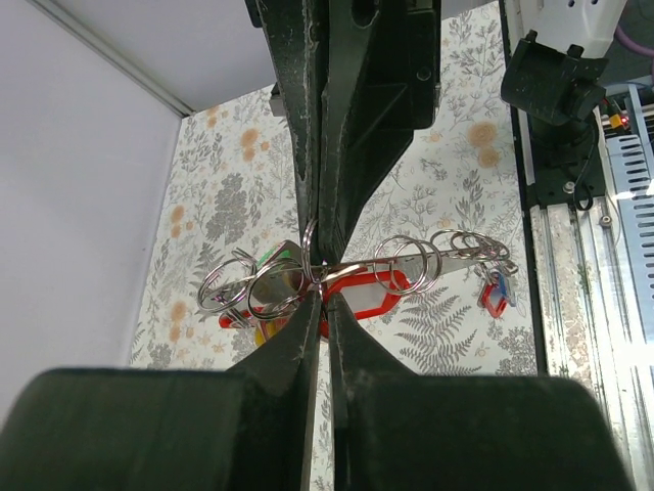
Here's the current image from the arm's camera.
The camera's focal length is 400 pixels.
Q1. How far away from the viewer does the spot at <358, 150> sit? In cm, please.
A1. 14.8cm

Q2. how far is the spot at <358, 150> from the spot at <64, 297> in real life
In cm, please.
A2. 73.9cm

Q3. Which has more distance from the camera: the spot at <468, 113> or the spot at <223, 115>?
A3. the spot at <223, 115>

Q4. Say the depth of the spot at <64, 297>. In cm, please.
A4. 69.7cm

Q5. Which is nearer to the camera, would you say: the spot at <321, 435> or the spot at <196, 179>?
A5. the spot at <321, 435>

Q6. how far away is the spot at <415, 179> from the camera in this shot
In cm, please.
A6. 57.9cm

